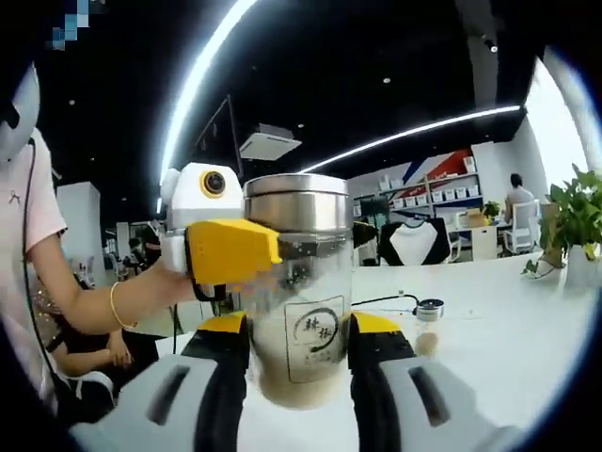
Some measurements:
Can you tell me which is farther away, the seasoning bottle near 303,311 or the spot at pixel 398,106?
spot at pixel 398,106
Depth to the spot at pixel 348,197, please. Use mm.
92
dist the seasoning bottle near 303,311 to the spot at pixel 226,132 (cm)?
75.9
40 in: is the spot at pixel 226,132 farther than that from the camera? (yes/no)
no
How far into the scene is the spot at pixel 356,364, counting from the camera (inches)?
2.5
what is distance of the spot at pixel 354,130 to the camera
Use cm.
342.9
